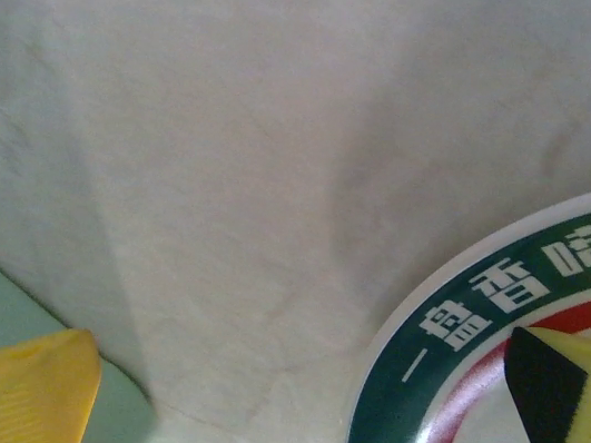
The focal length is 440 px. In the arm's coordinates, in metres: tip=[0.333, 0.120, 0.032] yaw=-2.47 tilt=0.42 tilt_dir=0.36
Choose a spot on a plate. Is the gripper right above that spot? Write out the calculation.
Plate: pixel (572, 268)
Going straight down, the gripper lands at: (334, 300)
Gap right in the image ≈ 0.048 m
Gap up in the image ≈ 0.020 m
Image right, in the arm's axes = (cos(yaw), sin(yaw)) = (cos(-2.47), sin(-2.47)) = (-0.783, -0.622)
Image up, in the arm's axes = (-sin(yaw), cos(yaw)) = (0.622, -0.783)
Move = gap right · image right + gap up · image up = 0.048 · (-0.783, -0.622) + 0.020 · (0.622, -0.783) = (-0.025, -0.046) m
Target = tip + move = (0.333, 0.120) + (-0.025, -0.046) = (0.308, 0.074) m
Distance to move = √((-0.025)² + (-0.046)²) = 0.052 m
Lined up (within 0.02 m)? 0.052 ≥ 0.02, so no
